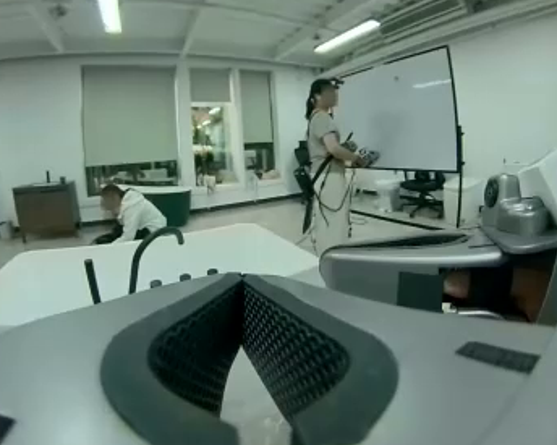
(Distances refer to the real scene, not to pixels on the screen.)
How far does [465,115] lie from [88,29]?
18.379 ft

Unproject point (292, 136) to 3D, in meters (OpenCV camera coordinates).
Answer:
(0.306, -1.683, 4.669)

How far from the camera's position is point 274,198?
4792 millimetres

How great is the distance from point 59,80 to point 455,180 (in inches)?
233.63

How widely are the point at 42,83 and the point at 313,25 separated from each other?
4154 millimetres

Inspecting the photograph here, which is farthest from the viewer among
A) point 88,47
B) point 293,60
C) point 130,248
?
point 293,60

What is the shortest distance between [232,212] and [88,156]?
99.33 inches

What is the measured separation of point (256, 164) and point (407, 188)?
2615 millimetres

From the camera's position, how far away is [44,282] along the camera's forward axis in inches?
38.12

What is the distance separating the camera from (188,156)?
3781 millimetres

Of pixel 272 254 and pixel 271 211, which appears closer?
pixel 272 254

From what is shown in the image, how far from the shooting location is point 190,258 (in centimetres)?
139.9

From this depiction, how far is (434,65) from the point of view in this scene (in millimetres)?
1438

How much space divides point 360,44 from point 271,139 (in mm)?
2517

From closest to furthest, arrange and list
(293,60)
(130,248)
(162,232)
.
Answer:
(162,232) → (130,248) → (293,60)

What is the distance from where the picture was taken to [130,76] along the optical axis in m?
2.942

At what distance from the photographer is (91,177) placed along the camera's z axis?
3102 millimetres

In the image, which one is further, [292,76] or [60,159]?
[292,76]

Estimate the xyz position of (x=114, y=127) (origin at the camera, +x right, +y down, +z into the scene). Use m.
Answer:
(-2.560, -1.390, 3.064)

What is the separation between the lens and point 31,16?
126.8 centimetres

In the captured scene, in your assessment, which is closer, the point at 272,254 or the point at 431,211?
the point at 272,254

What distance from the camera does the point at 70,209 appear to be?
100.28 inches

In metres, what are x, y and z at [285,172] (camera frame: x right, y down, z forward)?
(0.157, -0.976, 4.778)
